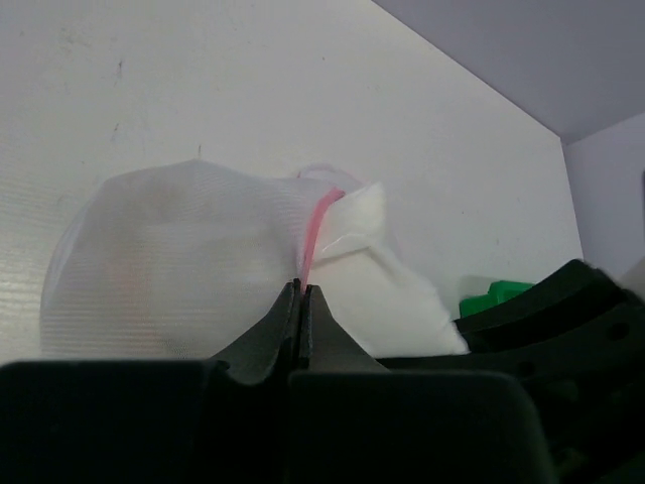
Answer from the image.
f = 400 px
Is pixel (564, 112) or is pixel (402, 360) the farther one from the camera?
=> pixel (564, 112)
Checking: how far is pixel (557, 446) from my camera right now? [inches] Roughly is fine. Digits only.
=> 6
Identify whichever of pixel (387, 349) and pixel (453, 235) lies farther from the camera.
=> pixel (453, 235)
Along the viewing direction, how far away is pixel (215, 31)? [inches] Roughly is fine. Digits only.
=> 15
